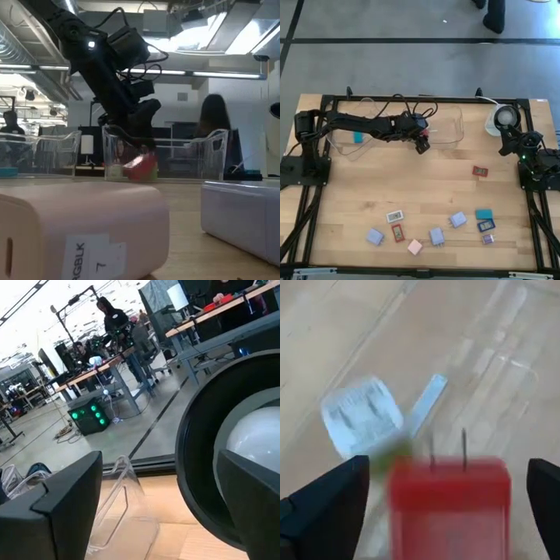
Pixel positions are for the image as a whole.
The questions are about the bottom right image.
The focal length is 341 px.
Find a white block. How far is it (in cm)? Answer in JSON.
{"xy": [362, 414], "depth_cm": 15.8}
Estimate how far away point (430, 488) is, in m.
0.127
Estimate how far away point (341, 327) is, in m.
0.227
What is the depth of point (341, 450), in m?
0.152
